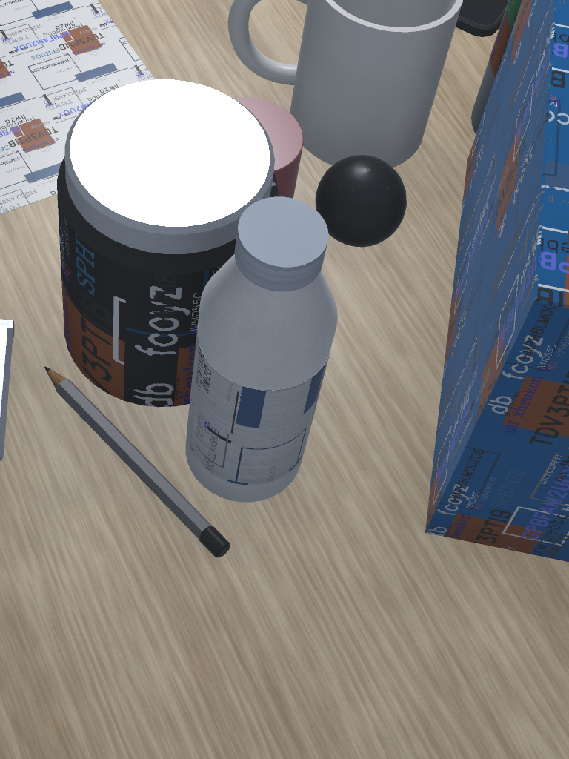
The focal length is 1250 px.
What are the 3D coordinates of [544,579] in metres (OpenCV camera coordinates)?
(0.107, 0.082, 0.513)

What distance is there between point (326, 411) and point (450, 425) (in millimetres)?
62

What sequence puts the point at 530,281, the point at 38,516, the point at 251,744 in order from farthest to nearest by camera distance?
the point at 38,516 → the point at 251,744 → the point at 530,281

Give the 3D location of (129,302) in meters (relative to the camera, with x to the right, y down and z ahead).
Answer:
(-0.058, -0.029, 0.471)

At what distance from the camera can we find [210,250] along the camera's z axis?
1.495 ft

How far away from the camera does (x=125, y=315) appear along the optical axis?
1.569 ft

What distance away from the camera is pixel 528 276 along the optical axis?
40.2 cm

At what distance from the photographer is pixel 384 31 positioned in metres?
0.551

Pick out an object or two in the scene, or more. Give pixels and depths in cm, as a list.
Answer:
- bottle [261,353]: 43.0 cm
- ball [361,200]: 56.5 cm

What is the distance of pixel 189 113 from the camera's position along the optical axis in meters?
0.471

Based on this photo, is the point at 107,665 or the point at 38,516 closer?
the point at 107,665

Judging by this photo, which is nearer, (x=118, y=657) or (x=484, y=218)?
(x=118, y=657)

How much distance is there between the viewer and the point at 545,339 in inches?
15.72

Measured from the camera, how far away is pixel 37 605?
1.578 ft

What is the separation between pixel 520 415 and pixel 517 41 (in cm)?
19.1

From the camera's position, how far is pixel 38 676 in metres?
0.466

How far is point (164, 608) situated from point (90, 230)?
14.9cm

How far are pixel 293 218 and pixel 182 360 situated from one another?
10.9cm
